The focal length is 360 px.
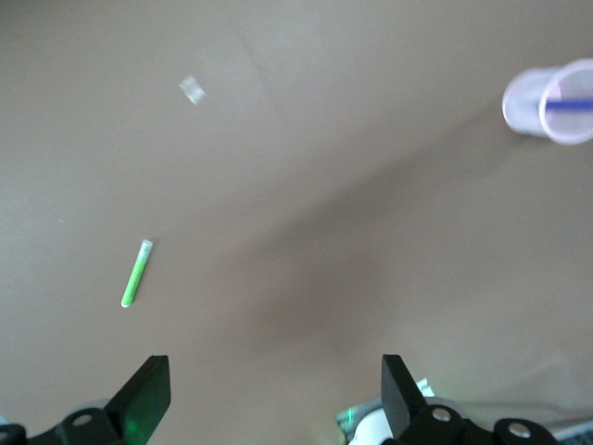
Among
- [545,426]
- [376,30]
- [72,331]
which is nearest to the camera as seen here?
[376,30]

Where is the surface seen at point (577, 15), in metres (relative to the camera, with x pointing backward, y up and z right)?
(-0.481, 0.284, 0.374)

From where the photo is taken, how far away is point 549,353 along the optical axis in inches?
26.15

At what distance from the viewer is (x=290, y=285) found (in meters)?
0.615

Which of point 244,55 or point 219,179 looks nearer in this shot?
point 244,55

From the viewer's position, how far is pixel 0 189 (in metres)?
0.559

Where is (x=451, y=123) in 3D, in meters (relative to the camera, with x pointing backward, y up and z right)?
(-0.528, 0.152, 0.225)

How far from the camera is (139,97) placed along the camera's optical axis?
0.515 metres

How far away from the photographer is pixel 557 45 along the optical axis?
0.493 metres

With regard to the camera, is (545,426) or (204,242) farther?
(545,426)

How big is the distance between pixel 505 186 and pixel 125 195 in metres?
0.597

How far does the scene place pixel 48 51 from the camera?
495 millimetres

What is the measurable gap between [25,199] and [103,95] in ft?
0.714

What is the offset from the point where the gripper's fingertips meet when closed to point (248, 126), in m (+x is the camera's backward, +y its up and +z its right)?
(-0.365, 0.210, -0.064)

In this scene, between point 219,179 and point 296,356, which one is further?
point 296,356

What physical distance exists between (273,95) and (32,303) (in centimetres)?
55.3

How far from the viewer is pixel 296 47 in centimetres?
49.4

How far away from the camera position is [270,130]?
53.1 centimetres

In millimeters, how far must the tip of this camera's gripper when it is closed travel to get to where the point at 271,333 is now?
502

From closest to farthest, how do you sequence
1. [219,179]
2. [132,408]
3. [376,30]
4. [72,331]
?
[132,408] → [376,30] → [219,179] → [72,331]

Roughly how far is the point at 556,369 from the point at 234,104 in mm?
750

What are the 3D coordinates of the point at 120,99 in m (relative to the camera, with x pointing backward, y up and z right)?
(-0.516, 0.184, -0.258)

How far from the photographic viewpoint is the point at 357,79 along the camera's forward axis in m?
0.508

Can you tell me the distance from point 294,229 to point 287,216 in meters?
0.024

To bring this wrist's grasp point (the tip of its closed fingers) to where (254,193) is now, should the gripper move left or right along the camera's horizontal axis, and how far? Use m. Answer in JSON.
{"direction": "left", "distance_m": 0.060}

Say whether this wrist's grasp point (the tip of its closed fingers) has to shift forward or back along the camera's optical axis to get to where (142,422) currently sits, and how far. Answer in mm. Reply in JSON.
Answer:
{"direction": "back", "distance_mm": 40}

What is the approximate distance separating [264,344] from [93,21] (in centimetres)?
56.5
